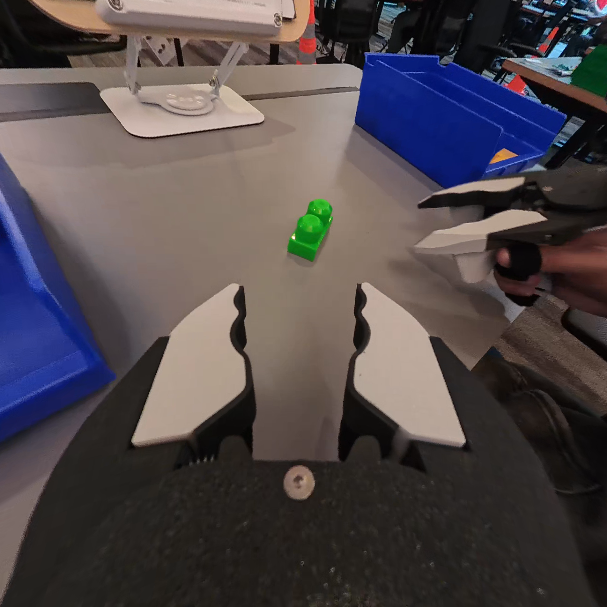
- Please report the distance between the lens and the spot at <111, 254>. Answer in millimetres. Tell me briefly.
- Estimated at 246 mm.
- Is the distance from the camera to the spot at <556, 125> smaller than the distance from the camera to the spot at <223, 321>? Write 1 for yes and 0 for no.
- 0
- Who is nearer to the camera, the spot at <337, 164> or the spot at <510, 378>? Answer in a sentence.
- The spot at <510, 378> is nearer the lens.
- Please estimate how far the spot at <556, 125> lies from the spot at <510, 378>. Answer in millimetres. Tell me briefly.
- Approximately 430 mm.
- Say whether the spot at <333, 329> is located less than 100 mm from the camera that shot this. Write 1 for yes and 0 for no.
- 0
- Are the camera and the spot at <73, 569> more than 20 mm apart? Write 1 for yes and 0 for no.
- 1
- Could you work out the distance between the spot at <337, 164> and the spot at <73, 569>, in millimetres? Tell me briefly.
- About 470 mm apart.
